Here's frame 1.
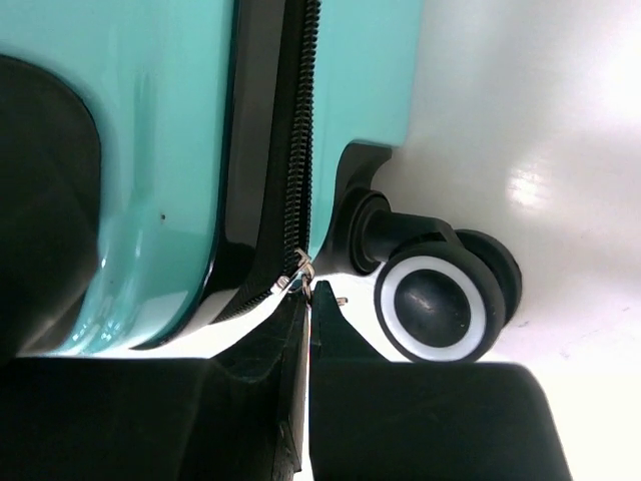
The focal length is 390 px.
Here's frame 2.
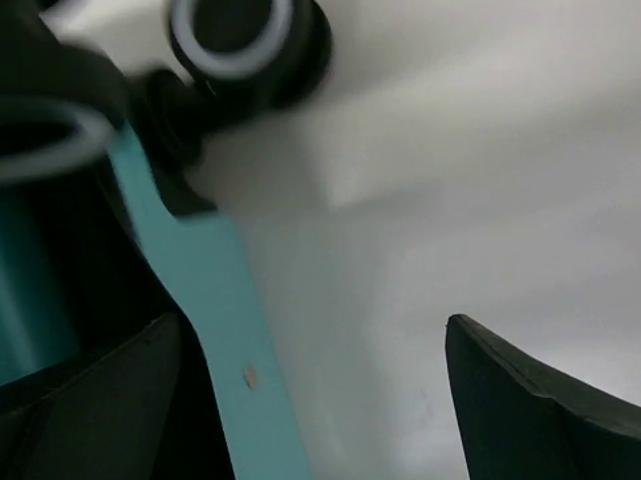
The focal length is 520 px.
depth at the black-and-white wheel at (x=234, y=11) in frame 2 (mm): 191
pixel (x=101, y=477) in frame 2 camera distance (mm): 99
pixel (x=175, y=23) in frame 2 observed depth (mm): 197
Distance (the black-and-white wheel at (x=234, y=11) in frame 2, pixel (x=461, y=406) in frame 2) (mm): 154
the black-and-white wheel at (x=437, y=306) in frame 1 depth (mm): 168
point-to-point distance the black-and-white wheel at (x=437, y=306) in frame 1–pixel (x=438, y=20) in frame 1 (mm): 141
